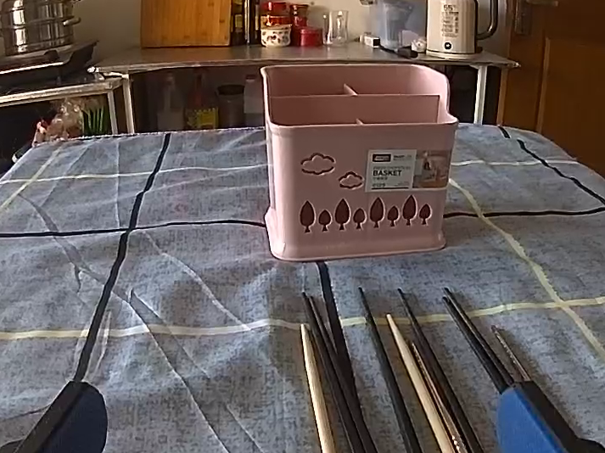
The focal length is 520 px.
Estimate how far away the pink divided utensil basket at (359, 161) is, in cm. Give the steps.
Real size ≈ 14.5 cm
Opposite edges: (268, 163), (452, 159)
Size in pixels = √((452 - 268)² + (163 - 159)²) = 184 px
Depth = focal length · real size / size in pixels = 520 · 14.5 / 184 = 41.0 cm
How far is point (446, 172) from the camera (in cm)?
40.7
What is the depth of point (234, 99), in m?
1.69
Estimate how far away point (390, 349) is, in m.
0.32
